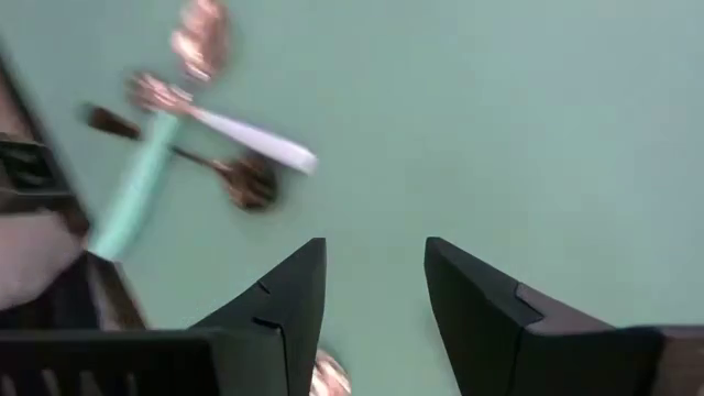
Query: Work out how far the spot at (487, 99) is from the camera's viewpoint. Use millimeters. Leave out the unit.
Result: 228
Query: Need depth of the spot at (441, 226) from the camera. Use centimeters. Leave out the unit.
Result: 23.1
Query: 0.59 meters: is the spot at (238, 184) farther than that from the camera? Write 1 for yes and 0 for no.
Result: 0
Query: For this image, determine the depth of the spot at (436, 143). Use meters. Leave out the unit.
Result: 0.232
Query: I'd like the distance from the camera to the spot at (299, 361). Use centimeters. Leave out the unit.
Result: 7.2
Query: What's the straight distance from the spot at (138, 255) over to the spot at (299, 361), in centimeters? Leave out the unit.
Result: 23.7
